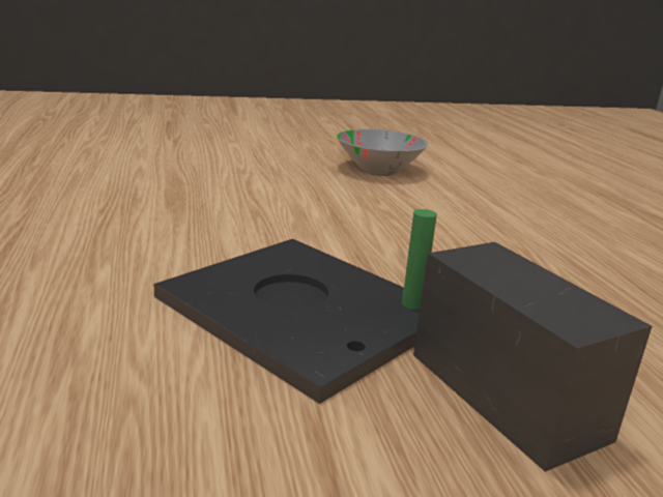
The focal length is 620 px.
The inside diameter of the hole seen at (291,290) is 0.04 m.
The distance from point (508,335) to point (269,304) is 0.14 m.
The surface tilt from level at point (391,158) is 52 degrees.
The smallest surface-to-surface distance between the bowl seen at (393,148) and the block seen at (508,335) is 0.27 m.
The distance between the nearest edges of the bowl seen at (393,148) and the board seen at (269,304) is 0.18 m.
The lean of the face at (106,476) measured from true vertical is 90 degrees.
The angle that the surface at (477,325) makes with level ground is 90 degrees.
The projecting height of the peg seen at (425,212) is 0.05 m.
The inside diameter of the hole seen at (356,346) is 0.01 m.
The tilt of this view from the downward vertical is 67 degrees.
